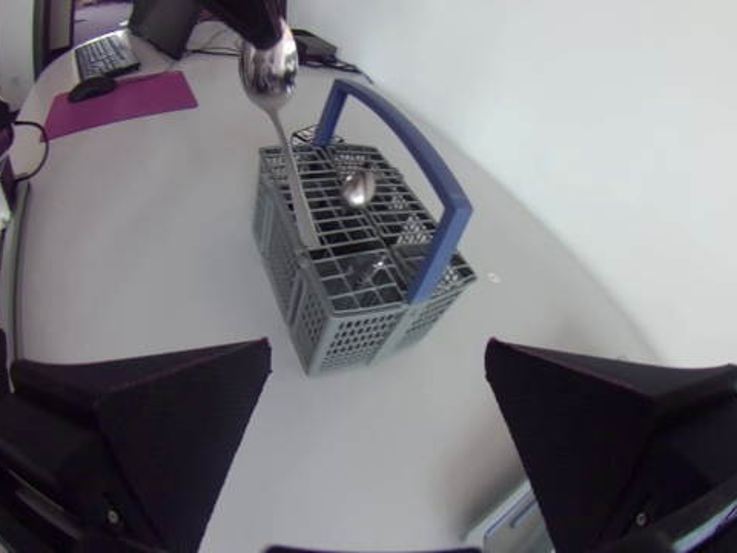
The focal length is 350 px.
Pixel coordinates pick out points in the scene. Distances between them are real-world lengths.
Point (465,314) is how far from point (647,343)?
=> about 46.9 cm
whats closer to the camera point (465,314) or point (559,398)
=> point (559,398)
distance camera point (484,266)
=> about 52.1 cm
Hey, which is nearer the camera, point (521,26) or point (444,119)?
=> point (521,26)
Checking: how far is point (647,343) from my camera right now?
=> about 54.6 cm
